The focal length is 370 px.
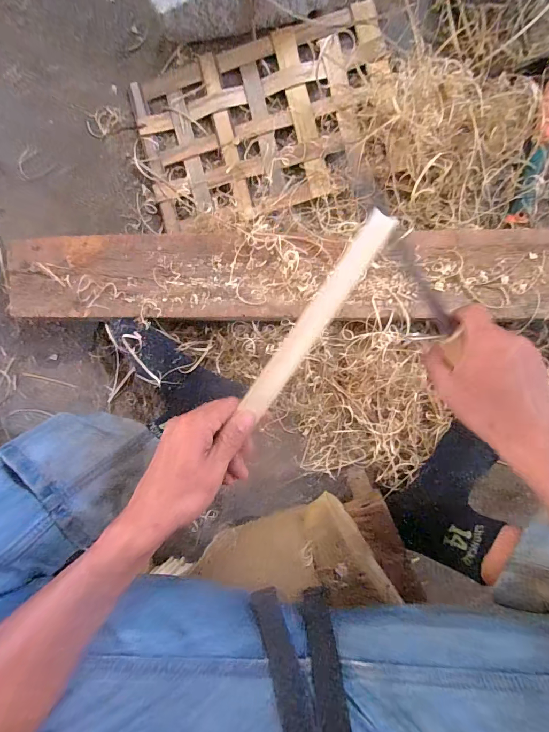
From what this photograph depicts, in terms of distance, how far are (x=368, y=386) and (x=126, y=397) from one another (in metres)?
0.361

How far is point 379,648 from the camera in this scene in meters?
0.307

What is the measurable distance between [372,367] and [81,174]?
19.80 inches

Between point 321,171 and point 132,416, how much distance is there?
0.448 meters

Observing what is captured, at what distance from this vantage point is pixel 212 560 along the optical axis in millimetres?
442

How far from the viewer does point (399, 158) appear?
47.1 centimetres

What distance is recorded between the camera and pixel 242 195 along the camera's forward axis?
19.98 inches

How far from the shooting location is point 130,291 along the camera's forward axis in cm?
49.5

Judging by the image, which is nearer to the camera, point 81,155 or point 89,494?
point 89,494

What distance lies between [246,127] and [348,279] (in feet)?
1.112

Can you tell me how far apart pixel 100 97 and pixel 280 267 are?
359mm

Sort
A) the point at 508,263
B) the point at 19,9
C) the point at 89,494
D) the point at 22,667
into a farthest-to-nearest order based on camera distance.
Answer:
the point at 19,9 > the point at 508,263 > the point at 89,494 > the point at 22,667

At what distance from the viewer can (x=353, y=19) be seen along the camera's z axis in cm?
47.3

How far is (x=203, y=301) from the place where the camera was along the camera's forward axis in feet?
1.605

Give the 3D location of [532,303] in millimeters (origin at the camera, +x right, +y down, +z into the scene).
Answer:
(317, -76, 446)

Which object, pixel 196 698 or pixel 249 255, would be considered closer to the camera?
pixel 196 698

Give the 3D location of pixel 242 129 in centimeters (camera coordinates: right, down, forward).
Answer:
(-4.3, -32.6, 50.2)

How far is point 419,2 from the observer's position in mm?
469

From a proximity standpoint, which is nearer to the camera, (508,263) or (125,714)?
(125,714)

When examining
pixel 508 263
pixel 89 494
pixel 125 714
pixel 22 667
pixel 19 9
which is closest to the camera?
pixel 22 667

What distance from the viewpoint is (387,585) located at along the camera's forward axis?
418 millimetres

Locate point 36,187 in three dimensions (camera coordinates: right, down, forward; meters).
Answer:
(-0.352, -0.263, 0.538)

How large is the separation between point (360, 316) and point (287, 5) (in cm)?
41.0
